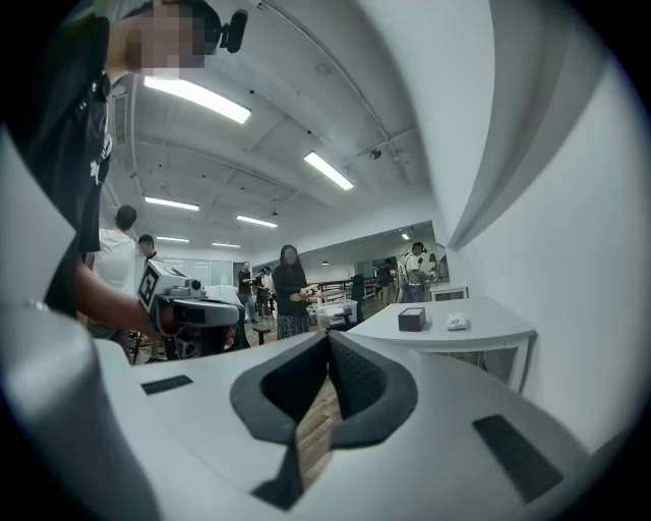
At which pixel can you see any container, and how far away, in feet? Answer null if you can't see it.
412,321, 2.5 feet

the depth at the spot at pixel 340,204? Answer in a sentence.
I'd estimate 14.9 feet.

